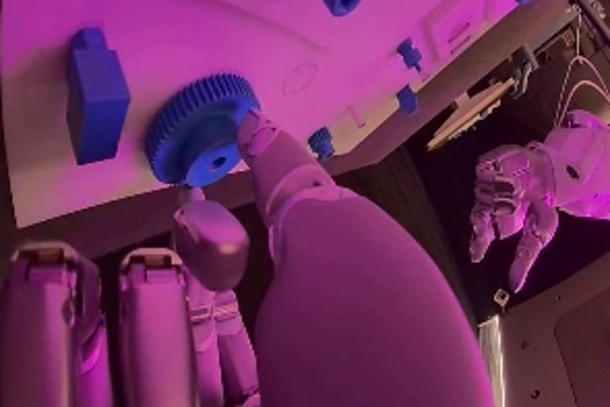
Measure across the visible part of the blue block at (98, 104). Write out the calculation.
Real size: about 3.0 cm
Opposite edges: (98, 27), (98, 162)
Size in pixels = 162 - 27 = 135 px
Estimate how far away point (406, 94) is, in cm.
26.2
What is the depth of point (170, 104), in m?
0.10
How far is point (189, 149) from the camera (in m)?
0.12
